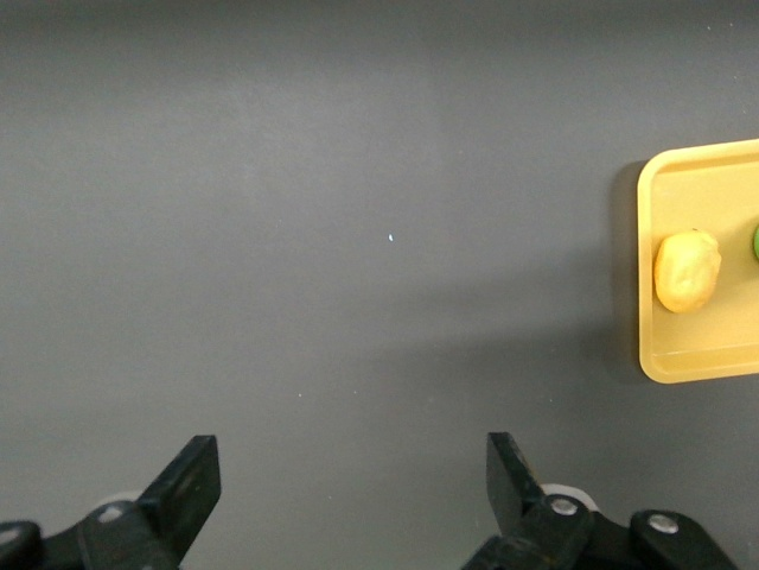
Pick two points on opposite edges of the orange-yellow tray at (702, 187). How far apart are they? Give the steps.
Physical size ≈ 26.0 cm
Opposite edges: (698, 147), (698, 379)
Apparent size = 379 − 147 = 232 px
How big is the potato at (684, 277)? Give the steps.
Physical size ≈ 9.0 cm
Opposite edges: (676, 311), (696, 229)
Apparent size = √((696 − 676)² + (311 − 229)²) = 84 px
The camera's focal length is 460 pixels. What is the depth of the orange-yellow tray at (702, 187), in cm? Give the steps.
Depth = focal length × physical size / apparent size = 460 × 26.0 / 232 = 51.6 cm
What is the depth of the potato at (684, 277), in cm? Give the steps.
Depth = focal length × physical size / apparent size = 460 × 9.0 / 84 = 49.3 cm
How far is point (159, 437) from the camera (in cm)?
56.2
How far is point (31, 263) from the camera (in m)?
0.518
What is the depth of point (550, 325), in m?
0.540
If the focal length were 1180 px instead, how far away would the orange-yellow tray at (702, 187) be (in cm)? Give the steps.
Depth = focal length × physical size / apparent size = 1180 × 26.0 / 232 = 132.2 cm
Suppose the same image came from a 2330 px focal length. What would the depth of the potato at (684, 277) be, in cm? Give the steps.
Depth = focal length × physical size / apparent size = 2330 × 9.0 / 84 = 249.6 cm
